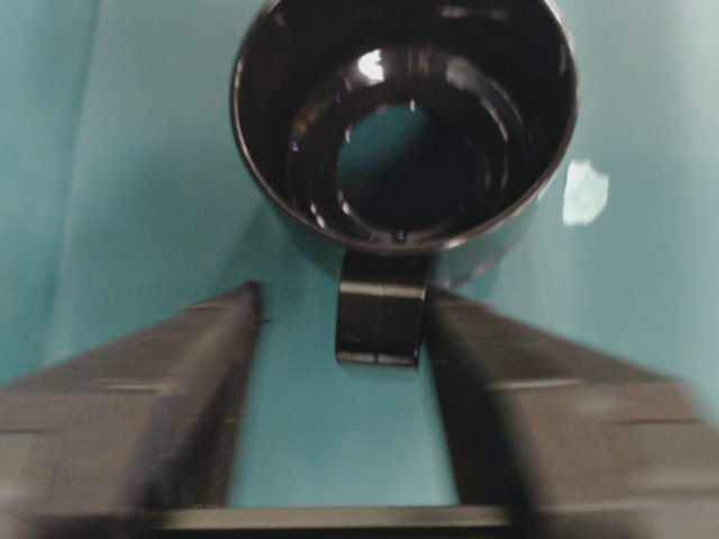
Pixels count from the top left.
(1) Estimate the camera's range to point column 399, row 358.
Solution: About 143 mm
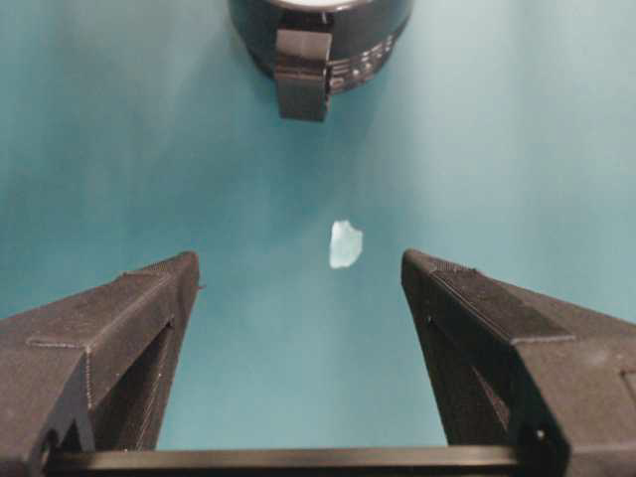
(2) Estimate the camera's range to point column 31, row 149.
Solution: About 250 mm
